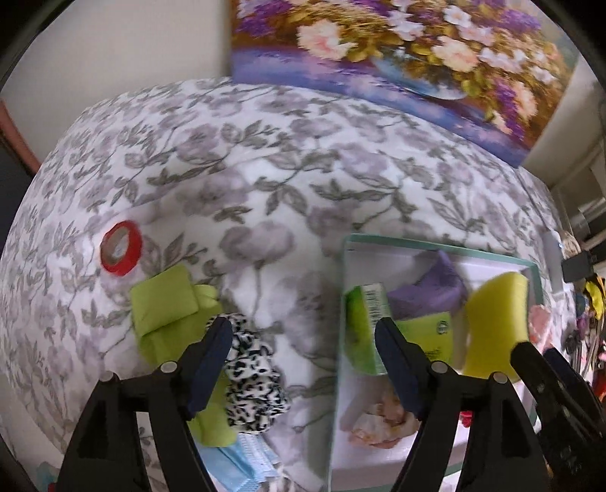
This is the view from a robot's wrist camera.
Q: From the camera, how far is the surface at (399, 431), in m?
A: 0.135 m
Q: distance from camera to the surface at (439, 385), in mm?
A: 61 mm
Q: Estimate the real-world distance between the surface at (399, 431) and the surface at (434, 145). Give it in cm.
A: 37.1 cm
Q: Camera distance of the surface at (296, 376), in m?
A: 0.177 m
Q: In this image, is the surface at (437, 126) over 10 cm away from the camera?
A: yes
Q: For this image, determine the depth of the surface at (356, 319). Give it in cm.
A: 16.0 cm
